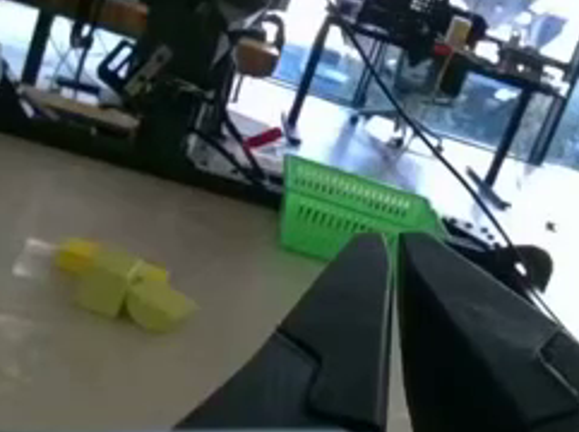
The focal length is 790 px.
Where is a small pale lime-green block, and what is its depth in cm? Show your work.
Pixel: (159, 306)
Edge pixels: (130, 289), (182, 323)
Apparent span = √((182 − 130)² + (323 − 289)²) = 62 px
True span ≈ 3.8 cm
Distance = focal length × true span / apparent span = 790 × 3.8 / 62 = 48.4 cm
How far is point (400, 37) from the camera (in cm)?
434.6
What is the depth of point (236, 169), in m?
0.774
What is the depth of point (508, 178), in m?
4.840
